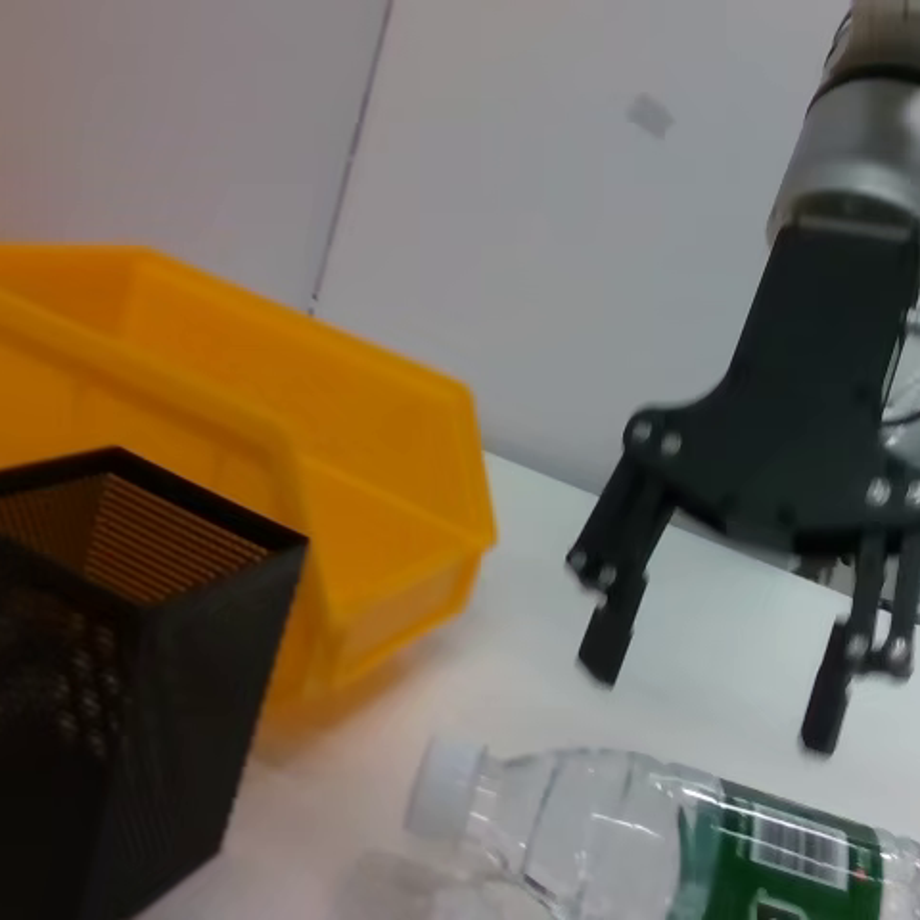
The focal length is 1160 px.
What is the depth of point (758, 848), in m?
0.360
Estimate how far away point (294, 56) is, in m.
0.728
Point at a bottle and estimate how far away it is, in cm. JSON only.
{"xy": [700, 844], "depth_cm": 36.1}
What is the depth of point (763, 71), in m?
0.800
